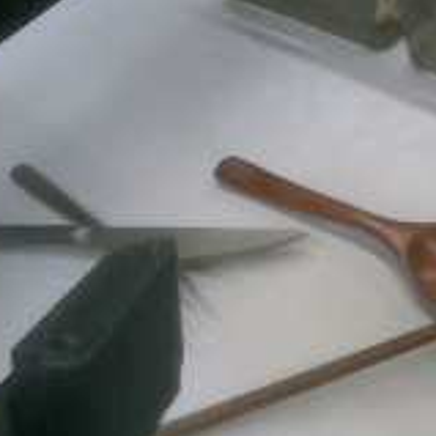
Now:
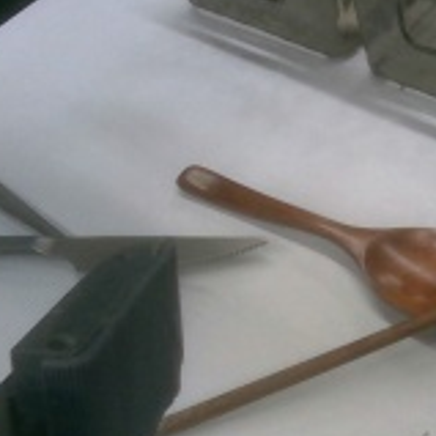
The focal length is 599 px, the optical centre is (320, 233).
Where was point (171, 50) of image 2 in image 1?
[207, 41]
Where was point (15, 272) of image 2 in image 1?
[53, 261]
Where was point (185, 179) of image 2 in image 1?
[221, 171]
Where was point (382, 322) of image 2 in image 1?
[424, 318]
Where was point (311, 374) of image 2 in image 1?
[351, 369]
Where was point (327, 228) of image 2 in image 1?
[367, 222]
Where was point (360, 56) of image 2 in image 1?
[400, 46]
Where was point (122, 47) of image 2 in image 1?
[158, 38]
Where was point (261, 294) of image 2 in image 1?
[300, 287]
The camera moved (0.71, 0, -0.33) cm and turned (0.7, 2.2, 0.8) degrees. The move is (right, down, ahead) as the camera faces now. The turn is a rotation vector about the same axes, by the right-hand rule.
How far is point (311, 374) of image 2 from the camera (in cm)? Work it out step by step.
In image 1: (351, 369)
Lens distortion: small
Without the rotation = (351, 369) rotated by (-0.7, -2.2, -0.8) degrees = (330, 376)
Shift in x = 330 - 311 = 19 px
Pixels from centre = 330 - 320 = 10 px
Depth = (focal length × move right - pixels from centre × move ahead) / shift = (599 × 0.71 - 10 × (-0.33)) / 19 = (425.29 - (-3.3)) / 19 = 428.59 / 19 = 22.6 cm
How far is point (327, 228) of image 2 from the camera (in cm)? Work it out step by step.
In image 1: (367, 222)
Lens distortion: small
Without the rotation = (367, 222) rotated by (-0.7, -2.2, -0.8) degrees = (344, 229)
Shift in x = 344 - 327 = 17 px
Pixels from centre = 344 - 320 = 24 px
Depth = (focal length × move right - pixels from centre × move ahead) / shift = (599 × 0.71 - 24 × (-0.33)) / 17 = (425.29 - (-7.92)) / 17 = 433.21 / 17 = 25.5 cm
